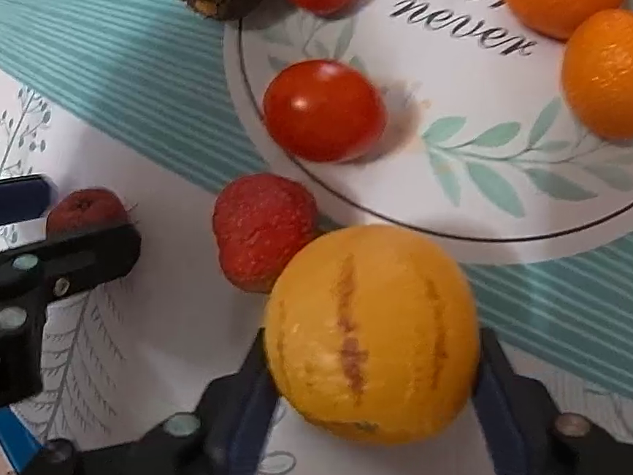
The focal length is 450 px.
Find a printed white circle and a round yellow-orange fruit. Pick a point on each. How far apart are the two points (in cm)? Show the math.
Printed white circle: pixel (481, 163), depth ≈ 13.7 cm
Round yellow-orange fruit: pixel (371, 327), depth ≈ 8.7 cm
Gap across the image ≈ 5.2 cm
Depth gap = 13.7 − 8.7 = 5.0 cm
Straight-line distance = √(gap across the image² + depth gap²) = √(5.2² + 5.0²) = 7.2 cm
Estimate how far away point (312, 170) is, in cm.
14.5
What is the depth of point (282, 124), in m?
0.13
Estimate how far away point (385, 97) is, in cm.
14.6
